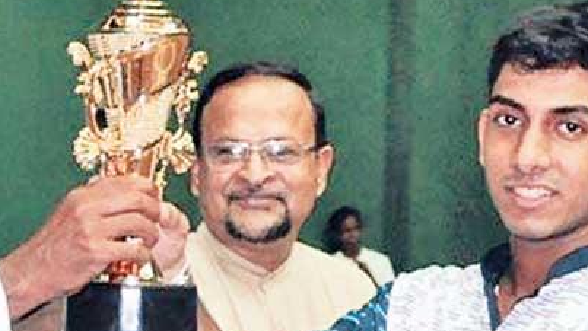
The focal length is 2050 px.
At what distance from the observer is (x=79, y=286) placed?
10.0 feet

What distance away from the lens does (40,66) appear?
868 centimetres

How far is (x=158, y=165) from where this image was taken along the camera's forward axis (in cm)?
337

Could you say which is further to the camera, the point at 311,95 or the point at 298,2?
the point at 298,2

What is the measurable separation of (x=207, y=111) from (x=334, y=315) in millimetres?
515

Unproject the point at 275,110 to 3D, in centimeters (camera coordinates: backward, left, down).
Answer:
(-427, 4, -12)

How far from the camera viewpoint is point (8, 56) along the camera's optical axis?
8.53m

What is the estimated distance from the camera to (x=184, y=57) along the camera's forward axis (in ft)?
10.8

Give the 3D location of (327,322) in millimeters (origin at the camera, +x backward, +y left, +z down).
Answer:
(-4319, -70, 331)

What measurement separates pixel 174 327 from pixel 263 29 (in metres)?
6.48

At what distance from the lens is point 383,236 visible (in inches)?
380

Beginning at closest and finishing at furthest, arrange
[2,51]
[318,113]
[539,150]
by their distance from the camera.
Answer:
[539,150] → [318,113] → [2,51]

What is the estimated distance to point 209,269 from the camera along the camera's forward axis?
4.26m

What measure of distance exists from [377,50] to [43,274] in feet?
22.2

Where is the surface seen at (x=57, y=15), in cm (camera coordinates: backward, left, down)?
(-876, 101, -64)

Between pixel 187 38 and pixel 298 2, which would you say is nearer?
pixel 187 38

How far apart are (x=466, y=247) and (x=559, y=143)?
6.91 metres

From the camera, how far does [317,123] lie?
14.4 ft

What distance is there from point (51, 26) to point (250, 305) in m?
4.66

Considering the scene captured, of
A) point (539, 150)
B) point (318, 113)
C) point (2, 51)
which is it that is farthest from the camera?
point (2, 51)

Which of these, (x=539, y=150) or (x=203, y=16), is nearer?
(x=539, y=150)

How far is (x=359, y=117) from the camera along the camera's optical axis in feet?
31.7

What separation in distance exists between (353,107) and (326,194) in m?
0.43
